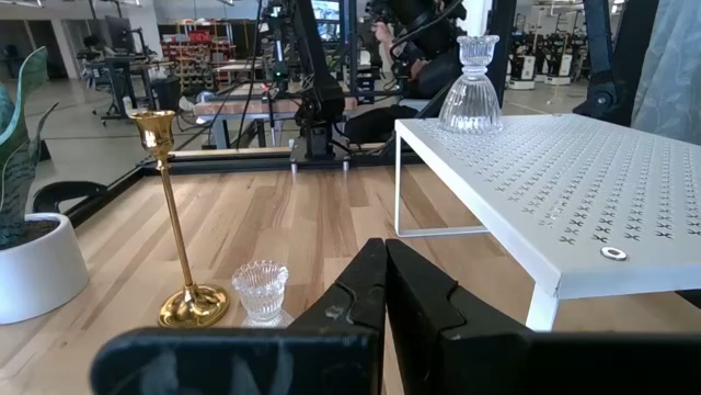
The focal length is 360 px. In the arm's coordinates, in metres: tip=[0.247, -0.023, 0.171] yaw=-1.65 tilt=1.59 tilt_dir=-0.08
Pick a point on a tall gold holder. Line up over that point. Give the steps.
Tall gold holder: pixel (195, 306)
Spot straight below the gripper: below the image
Offset right in the image ≈ -0.167 m
Offset up in the image ≈ 0.192 m
Image right, in the arm's axes = (cos(yaw), sin(yaw)) = (cos(-1.65), sin(-1.65)) = (-0.079, -0.997)
Image up, in the arm's axes = (-sin(yaw), cos(yaw)) = (0.997, -0.079)
Move = offset right × image right + offset up × image up = -0.167 × (-0.079, -0.997) + 0.192 × (0.997, -0.079) = (0.205, 0.151) m
Goal = tip + move = (0.247, -0.023) + (0.205, 0.151) = (0.452, 0.128) m
Length of the move = √(0.205² + 0.151²) = 0.255 m
Lined up already (within 0.02 m)? 0.255 ≥ 0.02, so no
